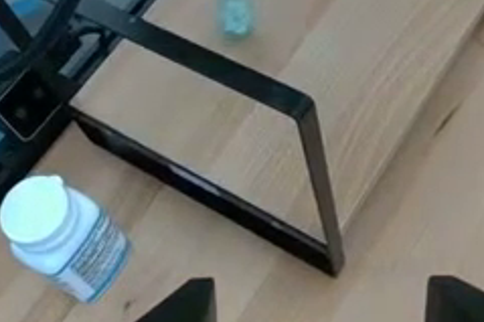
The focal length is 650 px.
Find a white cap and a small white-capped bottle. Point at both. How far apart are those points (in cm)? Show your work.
White cap: pixel (37, 203), depth: about 34.9 cm
Small white-capped bottle: pixel (67, 242), depth: about 35.5 cm
Offset across the image: about 2.6 cm
Depth offset = 35.5 - 34.9 = 0.6 cm
Total distance = sqrt(offset across the image^2 + depth offset^2) = sqrt(2.6^2 + 0.6^2) = 2.7 cm
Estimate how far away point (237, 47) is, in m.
0.423
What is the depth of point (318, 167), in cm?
26.8
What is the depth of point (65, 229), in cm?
35.0
